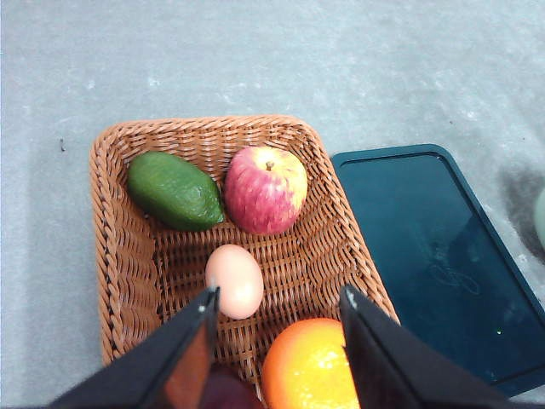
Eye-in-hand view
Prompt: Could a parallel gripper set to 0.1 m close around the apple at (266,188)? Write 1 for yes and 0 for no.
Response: 1

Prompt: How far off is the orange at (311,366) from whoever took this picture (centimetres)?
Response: 24.7 cm

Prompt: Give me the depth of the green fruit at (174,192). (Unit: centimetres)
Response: 30.3 cm

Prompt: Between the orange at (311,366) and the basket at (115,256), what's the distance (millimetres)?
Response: 150 mm

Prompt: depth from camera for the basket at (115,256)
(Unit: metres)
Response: 0.265 m

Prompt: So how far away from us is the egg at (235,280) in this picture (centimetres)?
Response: 28.7 cm

